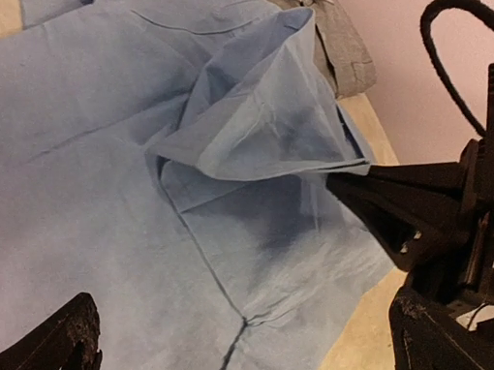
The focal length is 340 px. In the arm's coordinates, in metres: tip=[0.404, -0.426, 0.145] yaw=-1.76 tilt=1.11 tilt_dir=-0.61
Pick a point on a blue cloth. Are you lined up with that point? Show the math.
Blue cloth: pixel (134, 150)
Going straight down, the gripper lands at: (111, 309)
Offset right in the picture ≈ 0.005 m
Offset up in the picture ≈ 0.112 m
Picture right, in the arm's axes = (cos(yaw), sin(yaw)) = (cos(-1.76), sin(-1.76)) = (-0.188, -0.982)
Picture up, in the arm's axes = (-sin(yaw), cos(yaw)) = (0.982, -0.188)
Move = offset right · picture right + offset up · picture up = 0.005 · (-0.188, -0.982) + 0.112 · (0.982, -0.188) = (0.109, -0.026) m
Target = tip + move = (0.404, -0.426) + (0.109, -0.026) = (0.513, -0.452) m
Distance to move = √(0.109² + (-0.026)²) = 0.112 m
Lined up (within 0.02 m)? 0.112 ≥ 0.02, so no
